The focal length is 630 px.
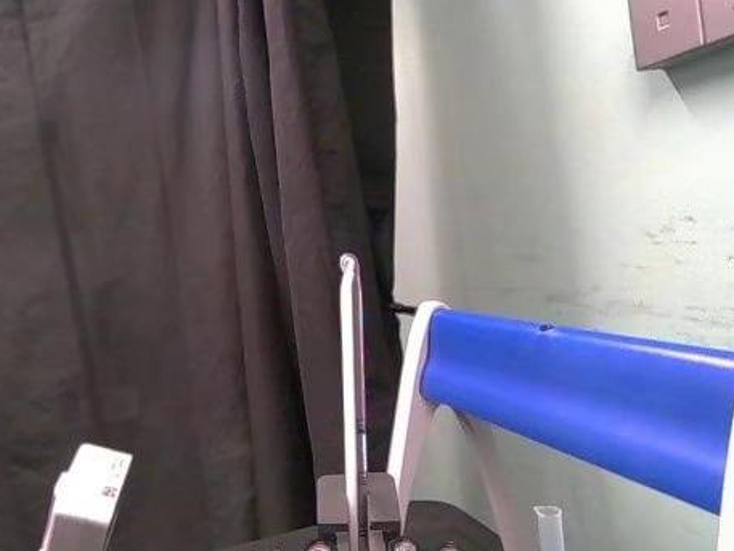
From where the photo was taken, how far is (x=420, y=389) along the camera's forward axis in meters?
0.510

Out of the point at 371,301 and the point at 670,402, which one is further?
the point at 371,301

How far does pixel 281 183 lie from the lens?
0.903 metres

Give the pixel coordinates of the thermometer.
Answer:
[349, 384]

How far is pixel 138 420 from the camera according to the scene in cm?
113.3

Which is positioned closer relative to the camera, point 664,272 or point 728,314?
point 728,314

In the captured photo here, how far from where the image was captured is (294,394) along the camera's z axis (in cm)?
99.8

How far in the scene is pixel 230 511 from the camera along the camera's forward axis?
3.692 feet

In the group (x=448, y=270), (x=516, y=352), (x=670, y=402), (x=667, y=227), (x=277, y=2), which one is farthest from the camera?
(x=448, y=270)

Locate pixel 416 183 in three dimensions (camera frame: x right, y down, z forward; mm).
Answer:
(102, -191, 1330)

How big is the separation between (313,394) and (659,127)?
56.2cm

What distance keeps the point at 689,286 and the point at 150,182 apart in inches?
34.08

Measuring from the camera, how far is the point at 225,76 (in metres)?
1.031

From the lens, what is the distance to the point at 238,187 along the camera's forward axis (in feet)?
3.319

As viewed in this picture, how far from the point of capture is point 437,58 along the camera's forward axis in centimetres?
118.2

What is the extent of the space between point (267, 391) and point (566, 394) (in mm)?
687

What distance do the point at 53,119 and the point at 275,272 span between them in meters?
0.498

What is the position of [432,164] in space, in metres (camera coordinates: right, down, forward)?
(0.128, -0.219, 1.256)
